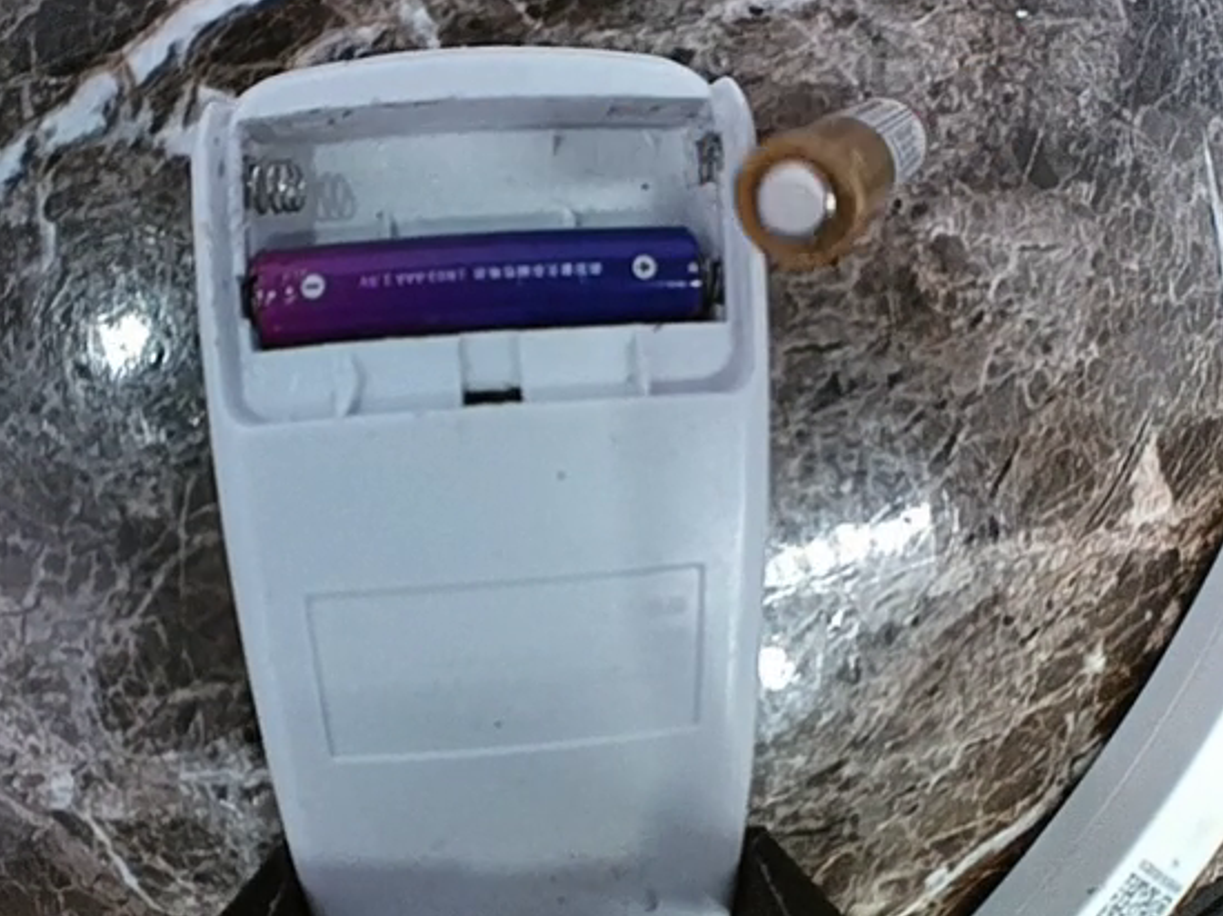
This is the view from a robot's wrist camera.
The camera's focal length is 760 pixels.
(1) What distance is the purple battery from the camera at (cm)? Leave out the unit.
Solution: 6.8
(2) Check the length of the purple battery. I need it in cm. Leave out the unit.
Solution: 4.2
